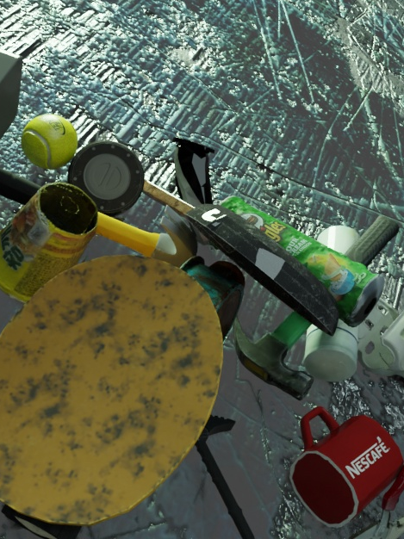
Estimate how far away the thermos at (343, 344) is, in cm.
104.9
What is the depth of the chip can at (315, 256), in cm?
95.9
